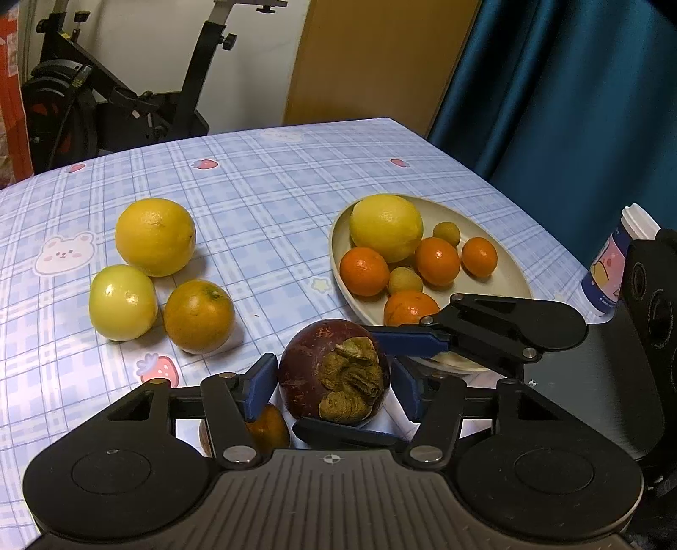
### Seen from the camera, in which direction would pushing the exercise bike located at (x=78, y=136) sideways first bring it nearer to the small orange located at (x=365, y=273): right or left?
right

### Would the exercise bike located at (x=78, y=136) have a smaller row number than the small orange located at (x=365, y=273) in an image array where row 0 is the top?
yes

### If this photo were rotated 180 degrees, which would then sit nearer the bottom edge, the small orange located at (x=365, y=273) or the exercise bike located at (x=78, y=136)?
the exercise bike

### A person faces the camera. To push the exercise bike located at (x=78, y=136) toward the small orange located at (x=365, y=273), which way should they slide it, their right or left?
left

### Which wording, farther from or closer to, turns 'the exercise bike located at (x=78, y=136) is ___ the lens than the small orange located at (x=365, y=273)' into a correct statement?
farther from

